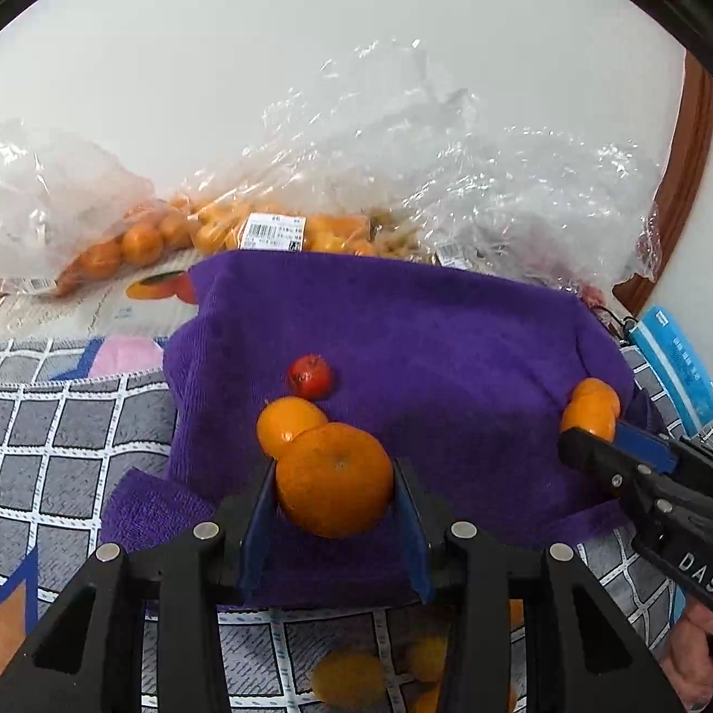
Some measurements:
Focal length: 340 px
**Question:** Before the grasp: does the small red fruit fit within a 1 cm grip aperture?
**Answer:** no

